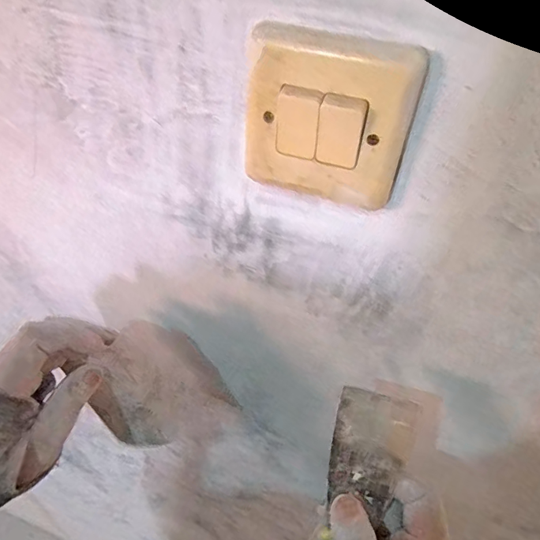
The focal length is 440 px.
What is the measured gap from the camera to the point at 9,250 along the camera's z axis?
396 millimetres

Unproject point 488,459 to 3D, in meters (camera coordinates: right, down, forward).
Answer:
(0.169, 0.147, 0.342)

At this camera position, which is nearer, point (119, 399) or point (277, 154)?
point (277, 154)

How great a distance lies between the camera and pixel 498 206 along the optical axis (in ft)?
0.71

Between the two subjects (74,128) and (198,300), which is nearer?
(74,128)

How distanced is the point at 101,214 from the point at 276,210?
0.464 feet

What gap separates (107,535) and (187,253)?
1026mm

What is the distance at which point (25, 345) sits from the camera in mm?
264

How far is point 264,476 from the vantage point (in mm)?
504

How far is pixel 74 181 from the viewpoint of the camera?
1.024 ft

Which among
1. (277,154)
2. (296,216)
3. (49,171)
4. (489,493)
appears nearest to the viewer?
(277,154)

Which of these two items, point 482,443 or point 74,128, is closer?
point 74,128

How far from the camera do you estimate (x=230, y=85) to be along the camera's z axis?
0.742 ft

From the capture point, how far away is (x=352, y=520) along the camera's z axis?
0.26 metres

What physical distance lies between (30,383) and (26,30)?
20.9 centimetres

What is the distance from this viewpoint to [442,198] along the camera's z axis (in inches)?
8.84

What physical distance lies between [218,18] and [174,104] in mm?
55

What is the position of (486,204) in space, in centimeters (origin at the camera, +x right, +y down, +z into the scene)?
(10.7, -3.2, 21.8)

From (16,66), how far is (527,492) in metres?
0.47

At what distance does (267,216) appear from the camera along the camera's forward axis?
0.885ft

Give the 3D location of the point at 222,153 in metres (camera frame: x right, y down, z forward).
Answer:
(-0.027, -0.067, 0.254)

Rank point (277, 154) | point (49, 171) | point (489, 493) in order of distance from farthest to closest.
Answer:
point (489, 493)
point (49, 171)
point (277, 154)

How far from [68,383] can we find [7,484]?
65 mm
